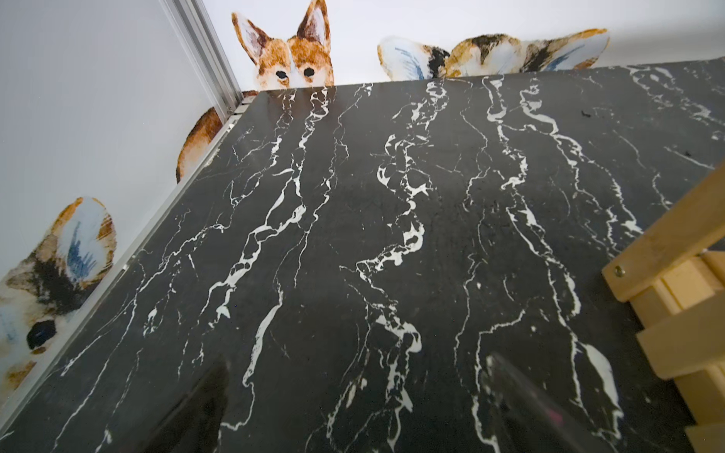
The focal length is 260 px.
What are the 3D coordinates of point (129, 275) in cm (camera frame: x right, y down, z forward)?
(-19.8, 3.9, 21.6)

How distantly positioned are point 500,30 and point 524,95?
0.101 metres

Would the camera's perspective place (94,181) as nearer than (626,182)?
No

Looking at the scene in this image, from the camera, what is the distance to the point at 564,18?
0.323m

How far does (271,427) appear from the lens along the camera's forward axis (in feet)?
0.468

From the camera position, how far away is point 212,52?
0.380 m

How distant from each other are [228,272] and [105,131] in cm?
21.9

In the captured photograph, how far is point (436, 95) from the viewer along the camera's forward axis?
33.4 centimetres

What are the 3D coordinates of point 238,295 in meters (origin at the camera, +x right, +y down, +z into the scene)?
(-0.093, 0.048, 0.193)

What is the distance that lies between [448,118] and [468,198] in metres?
0.121

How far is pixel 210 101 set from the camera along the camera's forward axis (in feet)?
1.342

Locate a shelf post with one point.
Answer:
[675,244]

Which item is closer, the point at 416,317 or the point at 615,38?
the point at 416,317

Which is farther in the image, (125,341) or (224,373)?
(125,341)

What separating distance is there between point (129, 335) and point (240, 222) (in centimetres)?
10.9

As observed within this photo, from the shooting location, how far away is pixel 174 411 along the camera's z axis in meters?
0.065

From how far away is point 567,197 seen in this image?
21.2 cm

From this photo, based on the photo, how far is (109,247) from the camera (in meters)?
0.277
